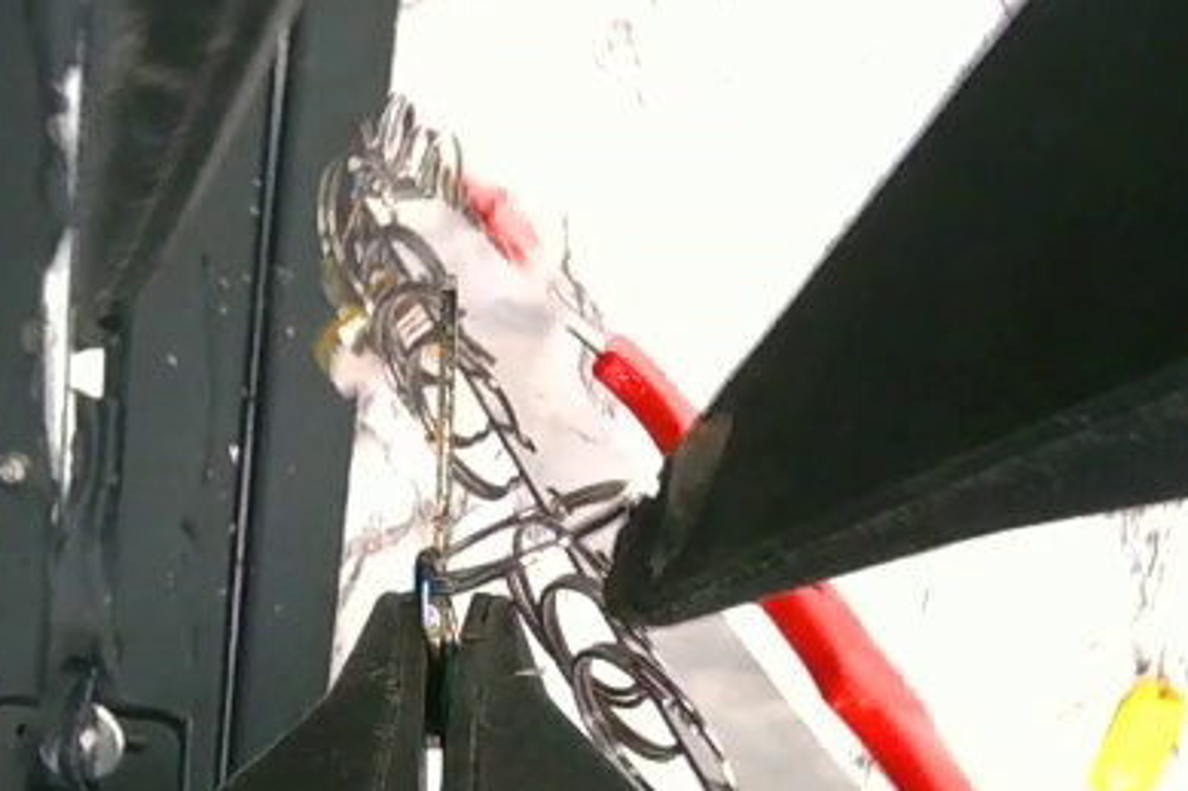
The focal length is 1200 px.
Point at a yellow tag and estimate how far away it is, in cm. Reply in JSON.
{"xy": [1137, 740], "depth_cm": 41.0}
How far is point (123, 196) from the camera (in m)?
0.08
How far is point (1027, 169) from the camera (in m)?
0.08
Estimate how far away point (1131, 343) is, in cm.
7.3
